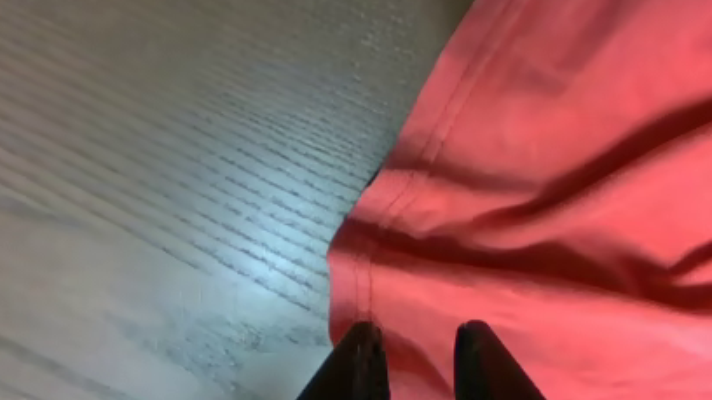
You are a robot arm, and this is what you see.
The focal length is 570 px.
How far should the end effector advance along its axis to be level with the garment seen at (670, 193)?
13.4 centimeters
How far do the fingertips need to slide left or right to match up with the garment seen at (670, 193)?
right 10.5 centimeters
